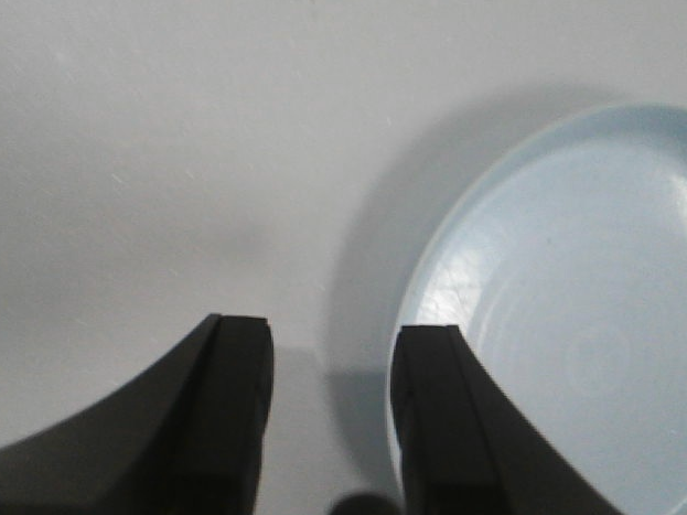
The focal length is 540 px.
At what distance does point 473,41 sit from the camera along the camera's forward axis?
0.174m

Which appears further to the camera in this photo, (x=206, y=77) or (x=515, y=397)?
(x=515, y=397)

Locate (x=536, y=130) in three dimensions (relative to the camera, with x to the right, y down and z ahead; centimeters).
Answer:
(6.7, -4.4, 18.6)

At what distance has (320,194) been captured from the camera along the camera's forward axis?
0.171 meters

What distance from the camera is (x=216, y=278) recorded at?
16.8cm

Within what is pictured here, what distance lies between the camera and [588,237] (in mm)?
198

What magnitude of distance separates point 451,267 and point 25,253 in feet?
0.430

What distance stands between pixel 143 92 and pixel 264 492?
0.433 ft

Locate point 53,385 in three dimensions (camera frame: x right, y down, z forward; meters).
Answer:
(-0.085, 0.037, 0.162)

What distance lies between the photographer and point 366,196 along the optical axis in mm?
175

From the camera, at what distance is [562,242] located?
19.6cm

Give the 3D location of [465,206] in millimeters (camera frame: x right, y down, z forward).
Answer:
(42, -17, 184)

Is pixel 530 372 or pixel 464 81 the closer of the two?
pixel 464 81

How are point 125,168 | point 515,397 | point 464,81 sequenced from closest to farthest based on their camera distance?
point 125,168
point 464,81
point 515,397

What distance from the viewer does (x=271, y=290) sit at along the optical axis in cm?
17.3

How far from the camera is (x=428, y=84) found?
173 millimetres

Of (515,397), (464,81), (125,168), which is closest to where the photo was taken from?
(125,168)

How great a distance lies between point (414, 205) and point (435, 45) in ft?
0.169

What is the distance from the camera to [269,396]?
10.4cm

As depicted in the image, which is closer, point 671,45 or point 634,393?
point 671,45

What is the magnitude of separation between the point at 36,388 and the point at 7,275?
0.113ft

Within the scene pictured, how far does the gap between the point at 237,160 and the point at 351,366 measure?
77mm

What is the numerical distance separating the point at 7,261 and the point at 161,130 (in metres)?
0.056
